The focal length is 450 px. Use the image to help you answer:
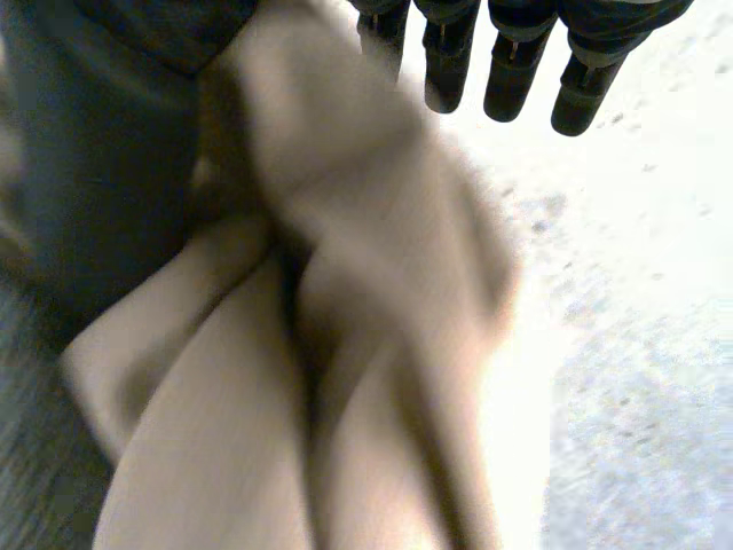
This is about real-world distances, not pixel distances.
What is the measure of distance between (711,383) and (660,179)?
0.237 meters

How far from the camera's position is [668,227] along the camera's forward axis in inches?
19.36

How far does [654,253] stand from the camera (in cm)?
49.6

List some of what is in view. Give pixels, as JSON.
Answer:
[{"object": "tan cloth", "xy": [344, 320]}]

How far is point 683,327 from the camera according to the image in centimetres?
50.1

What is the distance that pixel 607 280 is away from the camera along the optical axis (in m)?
0.505

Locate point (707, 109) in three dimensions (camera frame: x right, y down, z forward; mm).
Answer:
(366, -172, 475)

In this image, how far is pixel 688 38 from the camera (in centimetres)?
47.0

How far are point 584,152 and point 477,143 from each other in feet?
0.385

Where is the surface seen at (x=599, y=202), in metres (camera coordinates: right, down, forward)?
(0.263, -0.077, 0.498)

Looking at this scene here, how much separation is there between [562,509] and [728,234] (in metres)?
0.367

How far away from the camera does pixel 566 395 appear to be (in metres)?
0.525

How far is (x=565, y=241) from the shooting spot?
50.7cm

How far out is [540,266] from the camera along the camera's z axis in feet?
1.682

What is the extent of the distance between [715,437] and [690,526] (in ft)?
0.366
